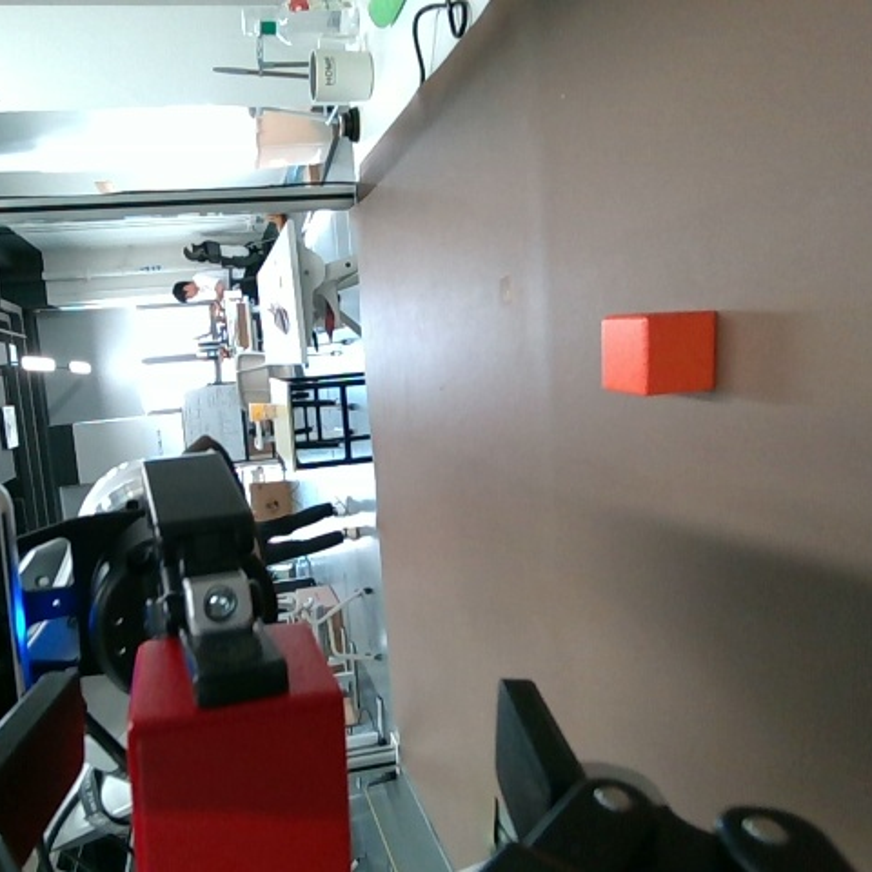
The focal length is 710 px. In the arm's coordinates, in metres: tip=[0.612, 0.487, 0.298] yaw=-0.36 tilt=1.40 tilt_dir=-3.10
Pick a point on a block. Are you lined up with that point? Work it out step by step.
Block: at (240, 782)
Going straight down, the gripper lands at: (296, 694)
Gap right in the image ≈ 0.015 m (as if seen from straight overhead; perspective puts the point's pixel left of the landing spot)
Gap up in the image ≈ -0.007 m
Image right, in the arm's axes = (cos(yaw), sin(yaw)) = (cos(-0.36), sin(-0.36)) = (0.936, -0.352)
Image up, in the arm's axes = (-sin(yaw), cos(yaw)) = (0.352, 0.936)
Move = gap right × image right + gap up × image up = 0.015 × (0.936, -0.352) + (-0.007) × (0.352, 0.936) = (0.012, -0.012) m
New position = tip + move = (0.612, 0.487) + (0.012, -0.012) = (0.624, 0.475) m
Length of the move = √(0.012² + (-0.012)²) = 0.017 m
Lined up (within 0.02 m)? 0.017 < 0.02, so yes
